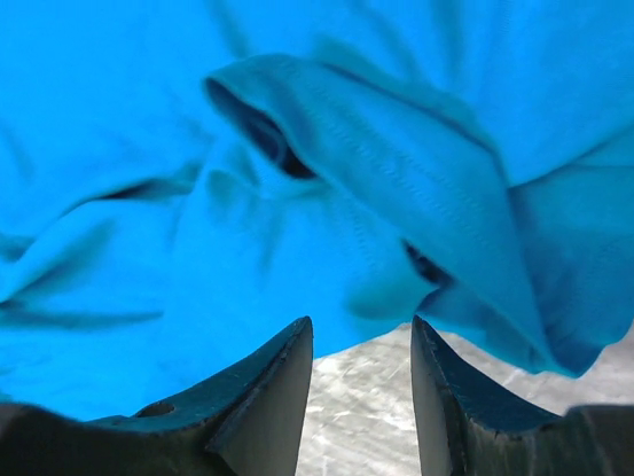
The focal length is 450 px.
the blue cloth @ (541,143) lateral position vs fingertips - right by 2.2 inches
tool tip to the blue cloth @ (541,143) along axis - 1.5 inches
